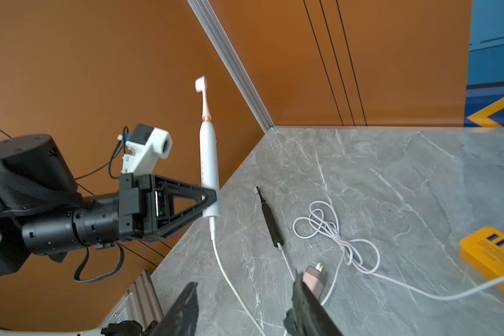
- TCP lateral offset to the orange power strip at (484, 250): Right: 0.32 m
- end effector approach distance the orange power strip at (484, 250): 0.14 m
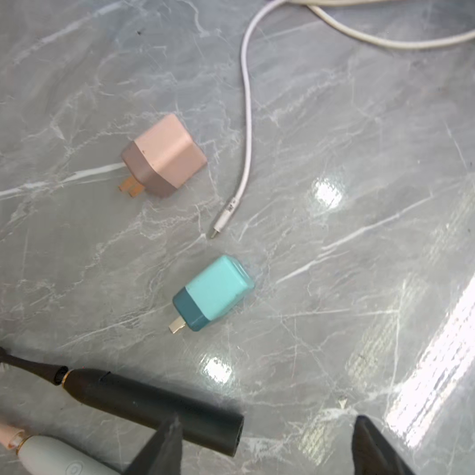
- TCP lateral offset to the teal plug adapter at (220, 287): Left: 0.03 m
- end effector approach distance the teal plug adapter at (220, 287): 0.10 m
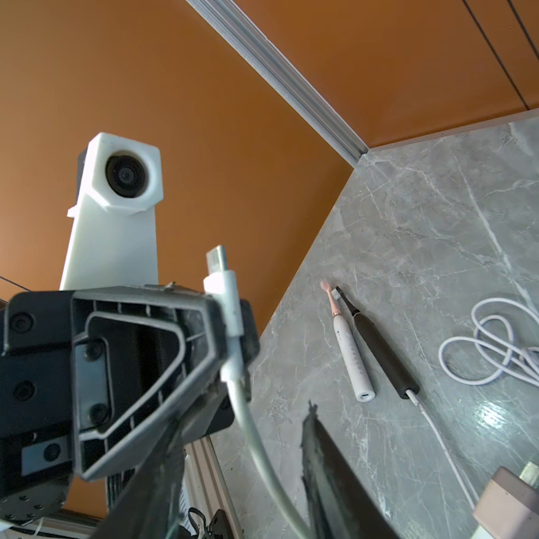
- TCP lateral offset to the white toothbrush at (362, 388): Right: 0.15 m
- end effector approach distance the white toothbrush at (362, 388): 0.23 m
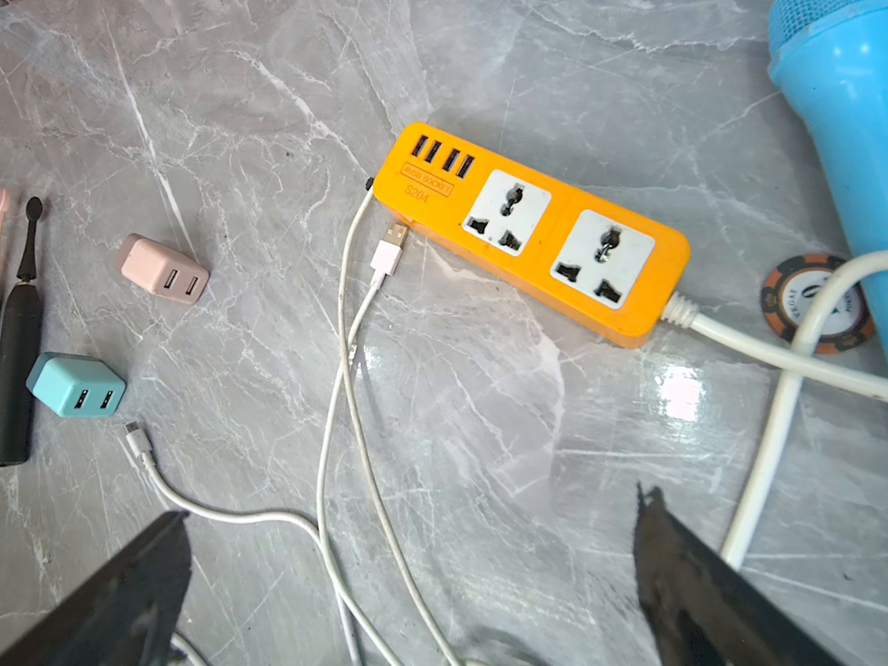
- TCP lateral offset to the orange power strip at (592, 258): Right: 0.08 m
- end effector approach distance the blue microphone at (846, 18): 0.14 m
